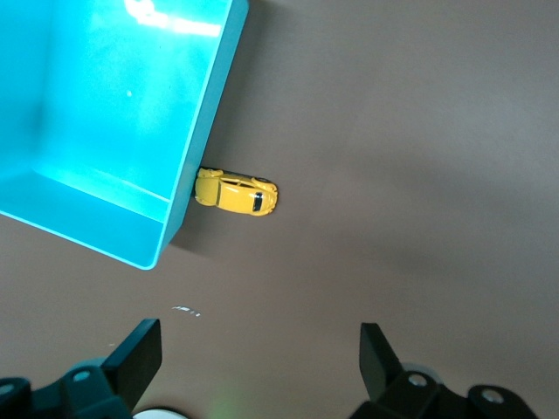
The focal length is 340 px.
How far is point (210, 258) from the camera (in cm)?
48.7
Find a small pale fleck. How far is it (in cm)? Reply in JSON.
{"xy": [185, 309], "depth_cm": 52.1}
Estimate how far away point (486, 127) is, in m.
0.394
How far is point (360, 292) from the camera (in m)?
0.483
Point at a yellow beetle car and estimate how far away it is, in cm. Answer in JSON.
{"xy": [236, 193], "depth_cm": 41.5}
